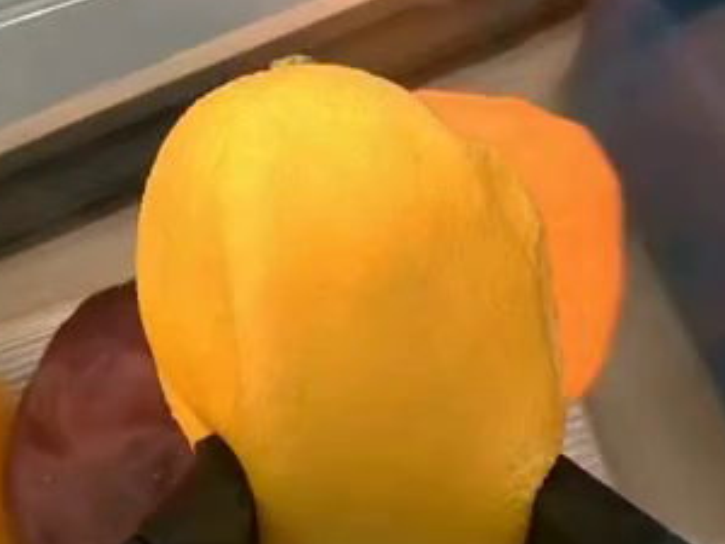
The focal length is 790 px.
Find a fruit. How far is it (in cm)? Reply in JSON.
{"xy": [346, 276], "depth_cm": 8.5}
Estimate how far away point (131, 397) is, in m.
0.151
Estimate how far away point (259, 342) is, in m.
0.088
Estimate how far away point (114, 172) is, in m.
0.226
